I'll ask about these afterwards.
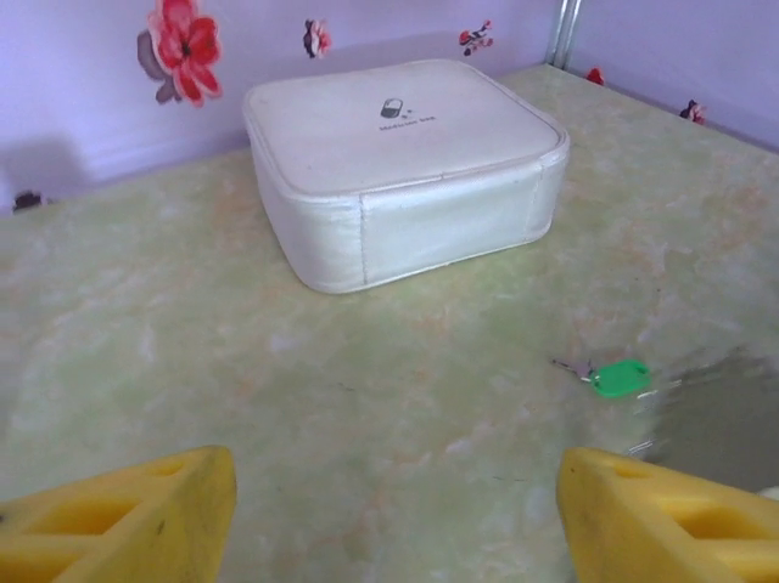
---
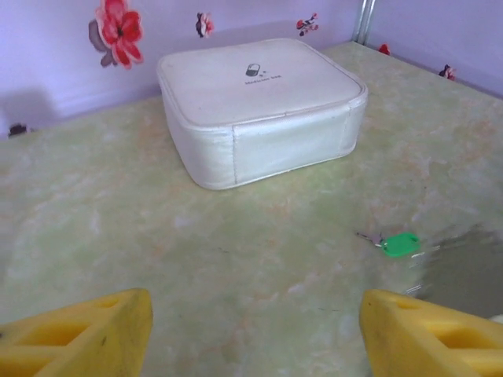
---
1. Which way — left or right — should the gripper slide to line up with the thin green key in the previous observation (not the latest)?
Right
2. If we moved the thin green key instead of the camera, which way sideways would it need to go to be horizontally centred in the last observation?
Left
